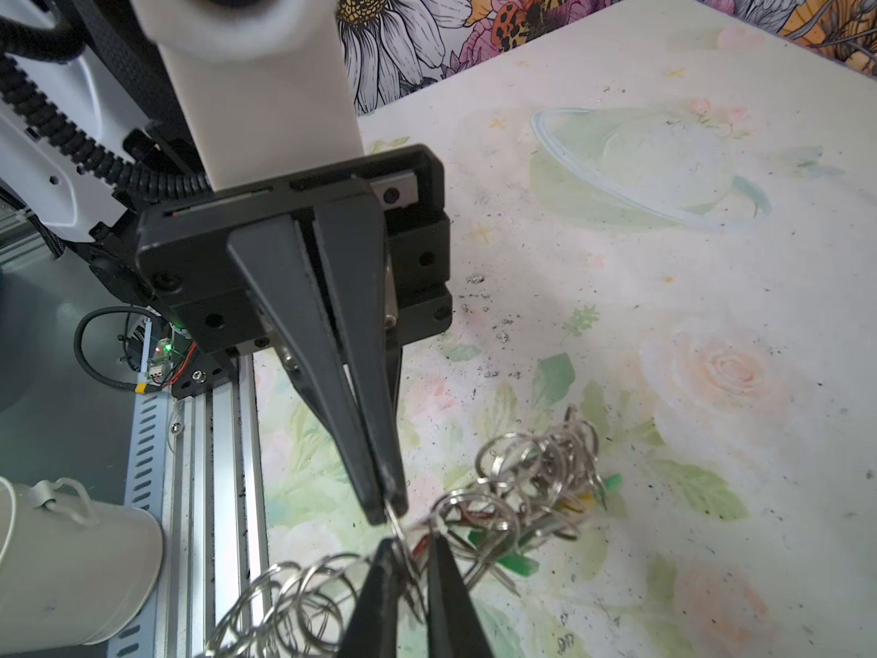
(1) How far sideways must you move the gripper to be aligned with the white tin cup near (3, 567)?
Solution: left by 22.8 cm
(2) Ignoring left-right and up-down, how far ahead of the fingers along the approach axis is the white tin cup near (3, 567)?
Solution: about 7.5 cm
